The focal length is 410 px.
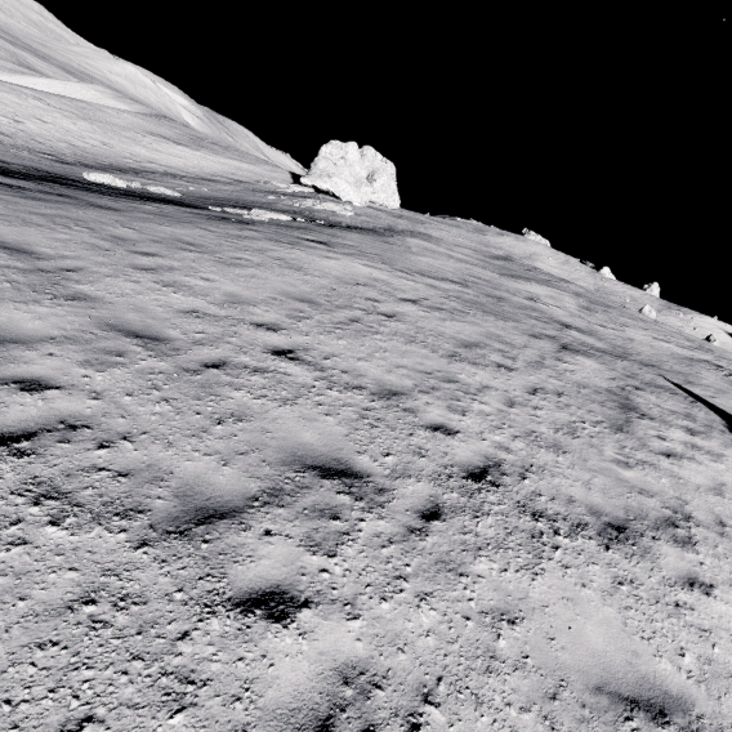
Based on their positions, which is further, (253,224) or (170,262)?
(253,224)

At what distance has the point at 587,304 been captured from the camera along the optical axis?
24.0 m

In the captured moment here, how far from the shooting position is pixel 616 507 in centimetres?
665

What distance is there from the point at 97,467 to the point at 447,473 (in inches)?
175

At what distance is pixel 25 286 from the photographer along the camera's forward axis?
7213mm

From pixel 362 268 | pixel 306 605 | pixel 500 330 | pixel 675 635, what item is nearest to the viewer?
pixel 306 605

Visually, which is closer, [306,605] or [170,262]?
[306,605]

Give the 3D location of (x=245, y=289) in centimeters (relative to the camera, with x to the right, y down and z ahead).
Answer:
(-285, -181, 990)

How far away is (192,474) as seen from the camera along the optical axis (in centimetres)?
469

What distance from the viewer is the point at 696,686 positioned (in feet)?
14.0

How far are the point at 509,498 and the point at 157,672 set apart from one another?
15.6 feet

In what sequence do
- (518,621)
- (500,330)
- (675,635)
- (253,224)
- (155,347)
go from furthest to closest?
1. (253,224)
2. (500,330)
3. (155,347)
4. (675,635)
5. (518,621)

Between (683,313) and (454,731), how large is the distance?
312 feet

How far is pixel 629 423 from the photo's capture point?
390 inches

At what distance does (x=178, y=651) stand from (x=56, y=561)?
51.8 inches

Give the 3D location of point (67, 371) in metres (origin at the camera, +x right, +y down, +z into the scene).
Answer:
(-3.98, 0.08, 5.60)

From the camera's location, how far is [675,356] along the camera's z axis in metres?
19.4

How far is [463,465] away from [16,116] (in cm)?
4950

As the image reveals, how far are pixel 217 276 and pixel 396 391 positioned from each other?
214 inches

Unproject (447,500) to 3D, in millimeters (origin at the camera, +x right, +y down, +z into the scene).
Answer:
(1128, 1853, 5600)

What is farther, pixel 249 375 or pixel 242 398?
pixel 249 375

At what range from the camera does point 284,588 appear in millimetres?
3845

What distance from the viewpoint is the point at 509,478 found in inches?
254
